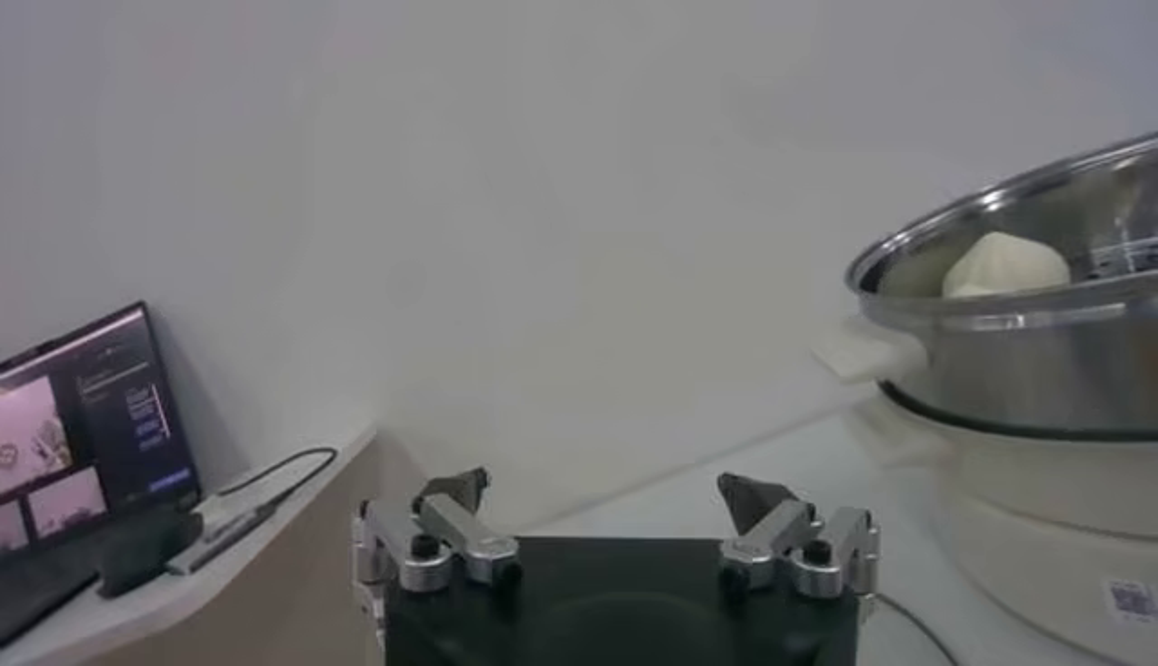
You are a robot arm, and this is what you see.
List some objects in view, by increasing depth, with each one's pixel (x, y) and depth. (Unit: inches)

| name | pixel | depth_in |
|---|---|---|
| metal steamer basket | [1079, 361] | 10.1 |
| white electric steamer pot | [1035, 415] | 11.1 |
| black computer mouse | [138, 554] | 18.8 |
| black laptop | [93, 440] | 28.1 |

